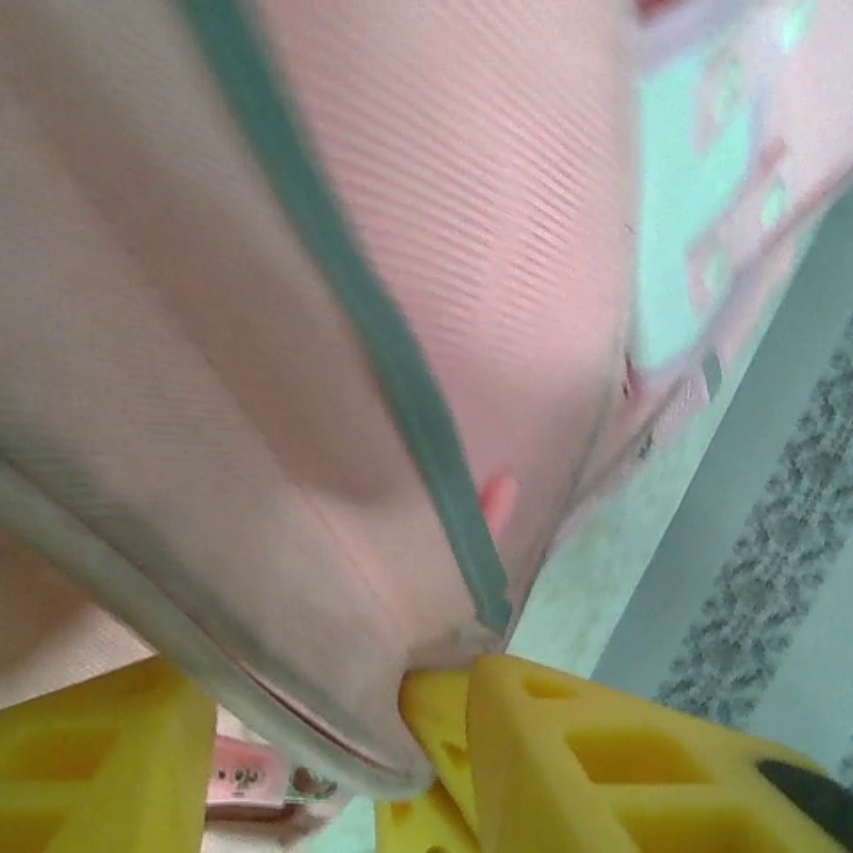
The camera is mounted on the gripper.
Query: I'm trying to aim at the grey-green strip at (x=226, y=34) — tell me the sideways and up/down shift. Give it in cm.
Result: left 1.4 cm; up 7.8 cm
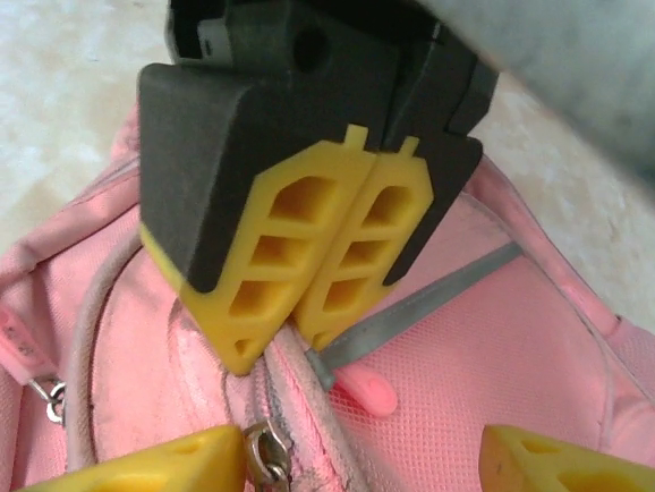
Query: I'm trying to aim at the bag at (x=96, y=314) — tell me the sideways and up/down shift. Give it in cm.
Result: left 7.0 cm; up 1.3 cm
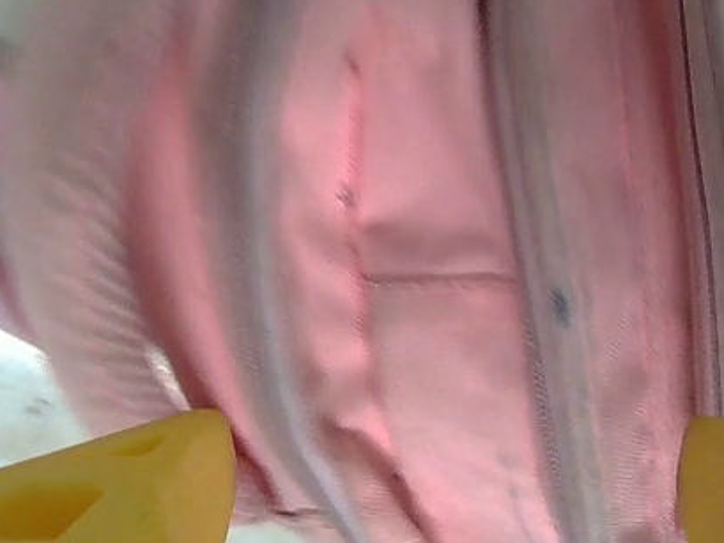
Query: I'm trying to aim at the bag at (x=487, y=122) — tell me the sideways and up/down shift. Give it in cm.
Result: right 0.8 cm; up 0.7 cm
